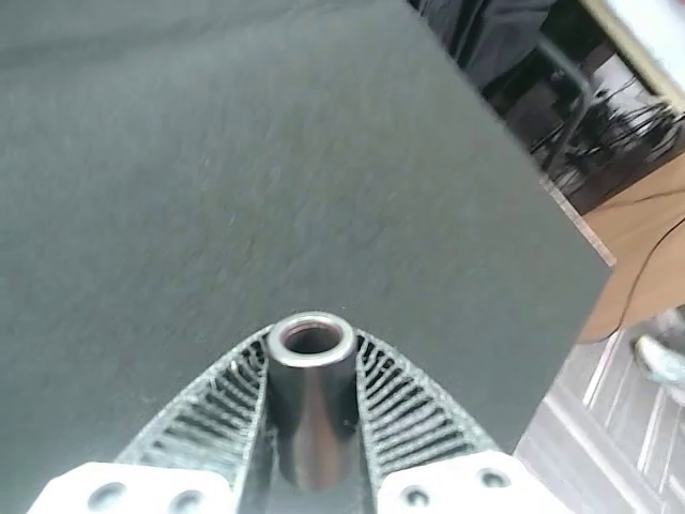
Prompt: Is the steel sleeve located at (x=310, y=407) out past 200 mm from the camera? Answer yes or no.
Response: No

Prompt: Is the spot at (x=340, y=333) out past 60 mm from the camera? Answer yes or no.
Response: Yes

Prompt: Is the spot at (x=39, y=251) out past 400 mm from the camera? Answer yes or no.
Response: No

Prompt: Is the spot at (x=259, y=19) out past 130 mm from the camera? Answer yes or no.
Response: Yes

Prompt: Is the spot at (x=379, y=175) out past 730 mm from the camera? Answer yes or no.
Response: No

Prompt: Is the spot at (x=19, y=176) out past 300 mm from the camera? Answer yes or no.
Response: No

